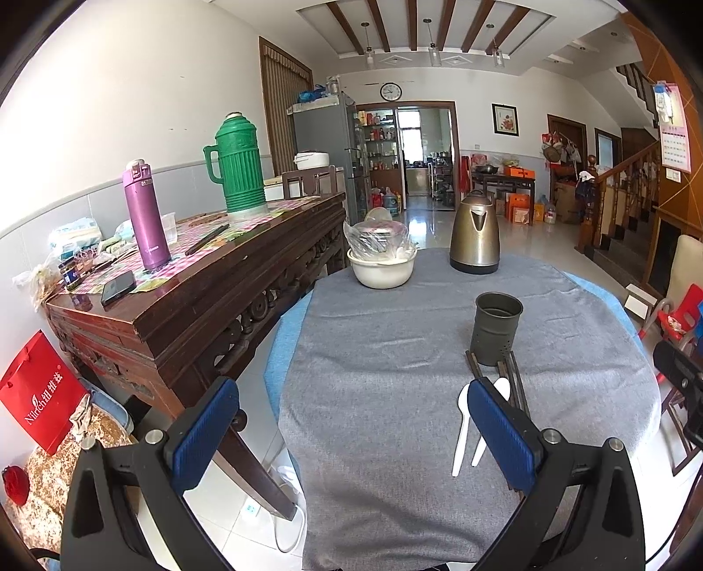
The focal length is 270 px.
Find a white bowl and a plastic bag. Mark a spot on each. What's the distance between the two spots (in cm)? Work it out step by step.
White bowl: at (379, 276), depth ≈ 65.6 cm
Plastic bag: at (374, 240), depth ≈ 62.4 cm
Offset in the image plane ≈ 8.3 cm
Depth offset = 65.6 - 62.4 = 3.2 cm
Total distance = sqrt(offset in the image plane^2 + depth offset^2) = sqrt(8.3^2 + 3.2^2) = 8.9 cm
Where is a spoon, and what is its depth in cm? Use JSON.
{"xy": [465, 425], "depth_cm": 31.3}
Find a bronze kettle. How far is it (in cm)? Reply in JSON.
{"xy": [474, 252], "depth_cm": 68.6}
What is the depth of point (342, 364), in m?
0.452
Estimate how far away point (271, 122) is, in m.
2.195
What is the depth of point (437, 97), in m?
3.429
